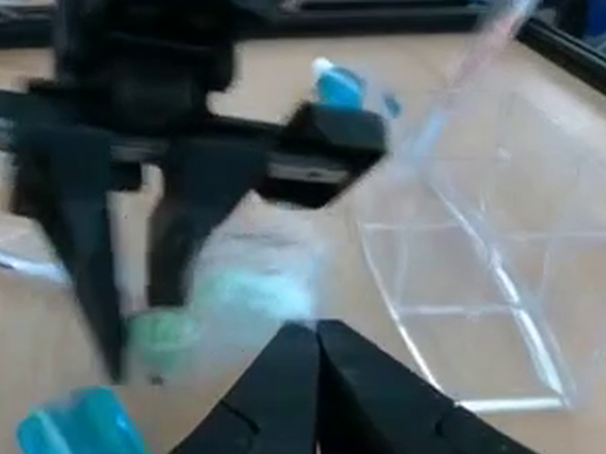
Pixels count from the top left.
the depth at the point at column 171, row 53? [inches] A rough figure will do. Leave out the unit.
9

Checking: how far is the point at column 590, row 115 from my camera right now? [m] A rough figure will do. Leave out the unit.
0.51

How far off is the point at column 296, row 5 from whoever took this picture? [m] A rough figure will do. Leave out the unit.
0.66

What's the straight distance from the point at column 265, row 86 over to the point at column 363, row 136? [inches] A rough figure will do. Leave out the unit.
12

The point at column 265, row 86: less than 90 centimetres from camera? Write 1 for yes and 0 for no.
1

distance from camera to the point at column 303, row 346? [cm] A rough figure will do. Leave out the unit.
9

